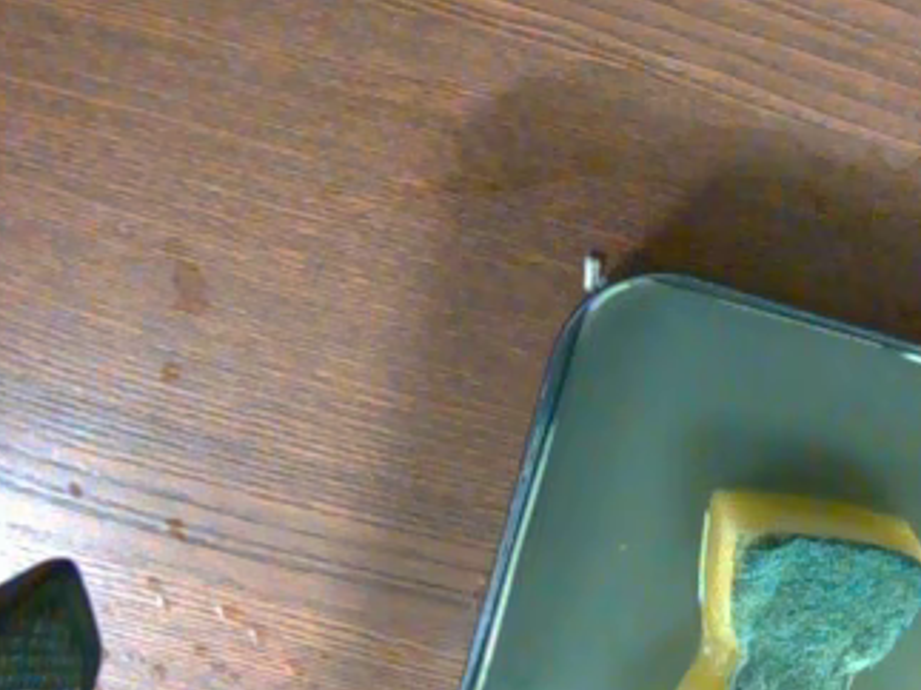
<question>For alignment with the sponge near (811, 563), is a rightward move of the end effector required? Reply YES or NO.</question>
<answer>YES</answer>
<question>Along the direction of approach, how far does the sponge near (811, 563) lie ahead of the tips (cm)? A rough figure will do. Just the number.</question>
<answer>11</answer>
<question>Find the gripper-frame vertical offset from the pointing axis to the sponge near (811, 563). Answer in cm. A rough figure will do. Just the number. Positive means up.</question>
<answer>-10</answer>
